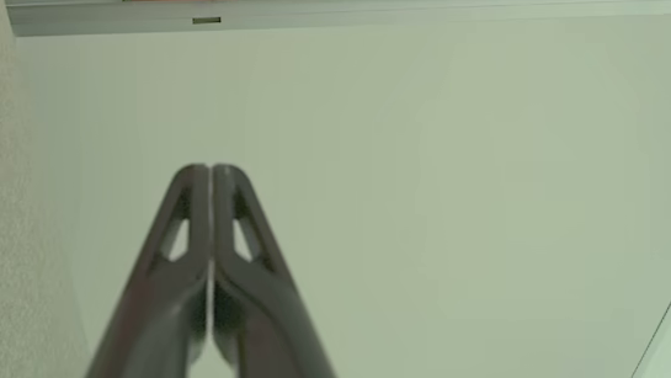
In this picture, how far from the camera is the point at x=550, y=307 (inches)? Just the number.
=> 44.6
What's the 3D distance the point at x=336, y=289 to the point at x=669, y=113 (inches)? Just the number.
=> 20.9
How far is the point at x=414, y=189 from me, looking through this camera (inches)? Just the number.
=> 36.4
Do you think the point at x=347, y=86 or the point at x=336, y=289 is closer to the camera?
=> point at x=347, y=86
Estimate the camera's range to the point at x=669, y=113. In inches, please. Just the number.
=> 36.1
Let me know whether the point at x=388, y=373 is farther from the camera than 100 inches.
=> No
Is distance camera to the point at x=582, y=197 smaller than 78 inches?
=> Yes
